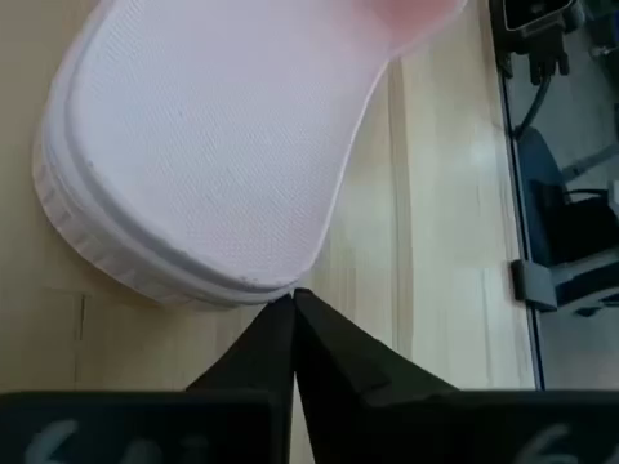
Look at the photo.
The distance separating the pink slide from the fingertips is 0.060 meters.
